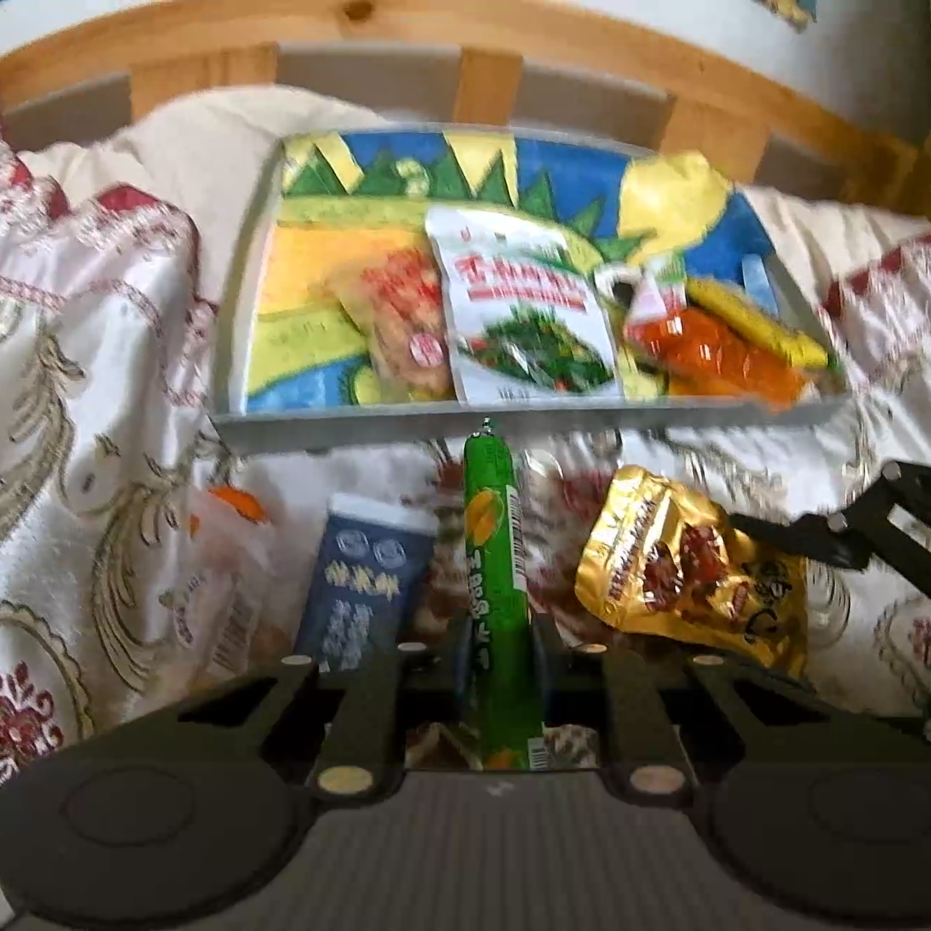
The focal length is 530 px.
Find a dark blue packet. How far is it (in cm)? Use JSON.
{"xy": [377, 548], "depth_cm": 20.2}
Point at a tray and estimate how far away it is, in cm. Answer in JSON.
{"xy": [635, 205], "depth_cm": 36.3}
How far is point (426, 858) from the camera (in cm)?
4.5
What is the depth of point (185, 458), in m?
0.215
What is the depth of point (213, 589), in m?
0.147
